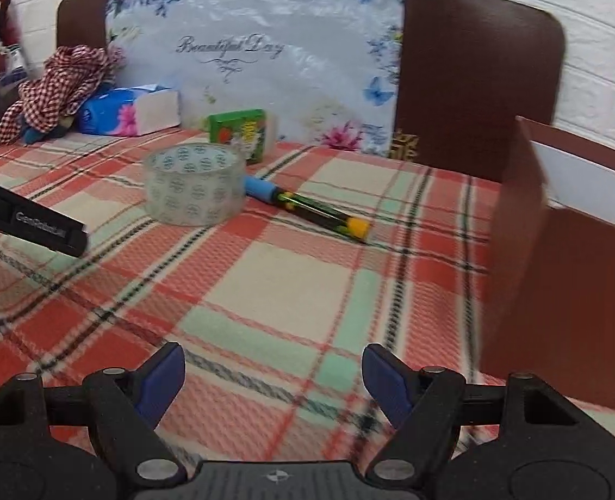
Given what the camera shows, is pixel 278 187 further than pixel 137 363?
Yes

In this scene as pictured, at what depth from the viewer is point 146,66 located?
0.565 meters

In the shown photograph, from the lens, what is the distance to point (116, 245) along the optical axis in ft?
0.907

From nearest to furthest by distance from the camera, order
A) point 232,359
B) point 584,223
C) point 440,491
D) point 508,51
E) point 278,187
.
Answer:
1. point 440,491
2. point 584,223
3. point 232,359
4. point 278,187
5. point 508,51

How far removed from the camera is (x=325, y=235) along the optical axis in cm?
32.0

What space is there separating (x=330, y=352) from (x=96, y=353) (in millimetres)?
124

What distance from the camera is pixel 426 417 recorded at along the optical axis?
0.073m

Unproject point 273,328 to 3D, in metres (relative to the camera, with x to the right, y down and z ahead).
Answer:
(-0.018, 0.044, 0.220)

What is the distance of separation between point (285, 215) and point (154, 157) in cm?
12.8

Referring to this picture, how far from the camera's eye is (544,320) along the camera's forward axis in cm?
17.3

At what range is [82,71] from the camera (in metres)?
0.508

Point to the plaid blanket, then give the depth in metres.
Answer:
(273,285), 0.255 metres

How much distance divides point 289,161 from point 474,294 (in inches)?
10.48

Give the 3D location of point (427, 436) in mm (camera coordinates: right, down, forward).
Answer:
(22, 34, 66)

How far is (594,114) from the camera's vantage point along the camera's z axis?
0.417 m

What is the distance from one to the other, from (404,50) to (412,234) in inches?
10.49

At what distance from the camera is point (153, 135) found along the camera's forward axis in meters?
0.529

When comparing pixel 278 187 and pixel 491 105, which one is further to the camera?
pixel 491 105
